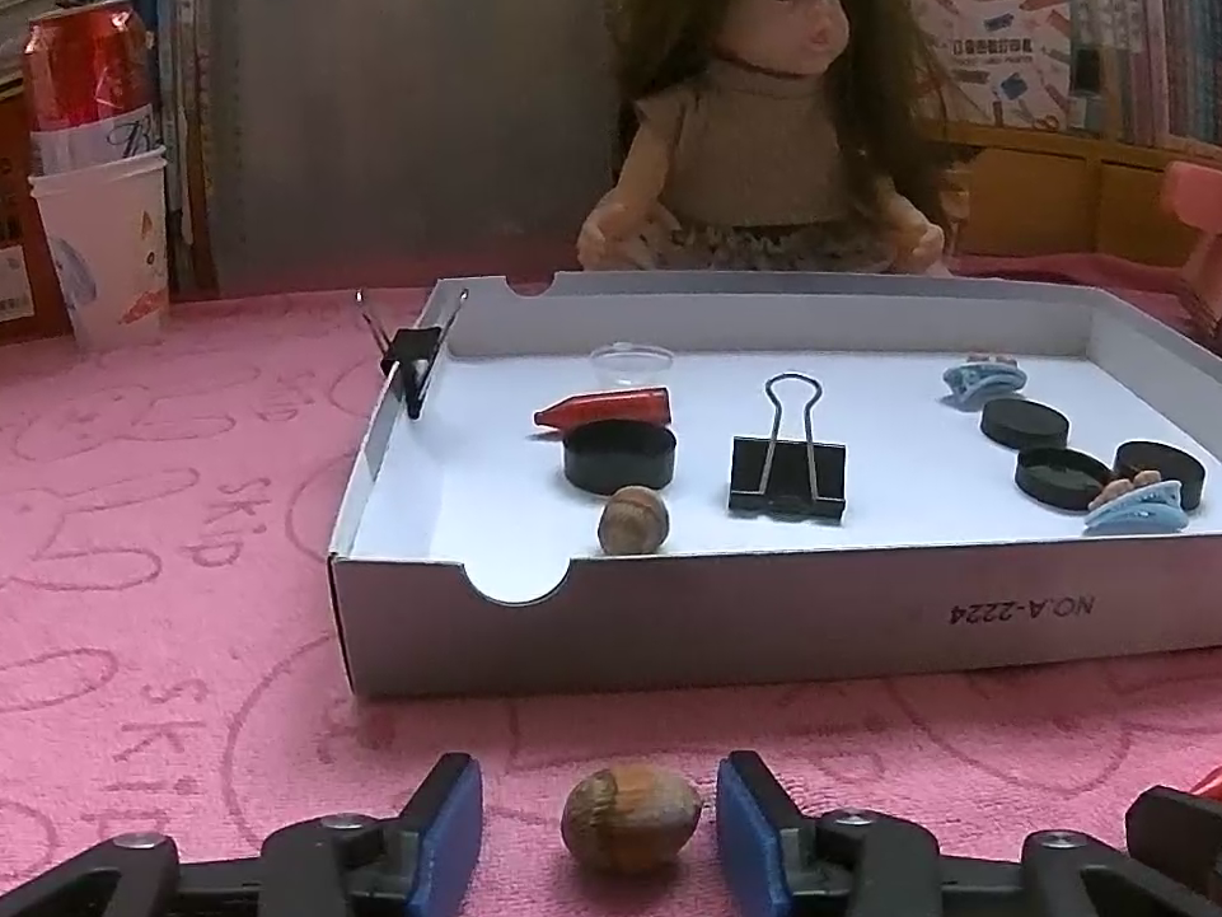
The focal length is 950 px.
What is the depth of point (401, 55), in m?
0.470
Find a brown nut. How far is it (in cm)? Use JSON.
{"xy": [627, 819], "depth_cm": 15.3}
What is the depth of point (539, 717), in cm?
19.5
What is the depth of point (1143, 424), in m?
0.335
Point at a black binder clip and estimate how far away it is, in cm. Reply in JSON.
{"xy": [783, 476], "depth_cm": 26.9}
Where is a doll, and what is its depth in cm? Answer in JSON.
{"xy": [776, 74], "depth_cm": 41.8}
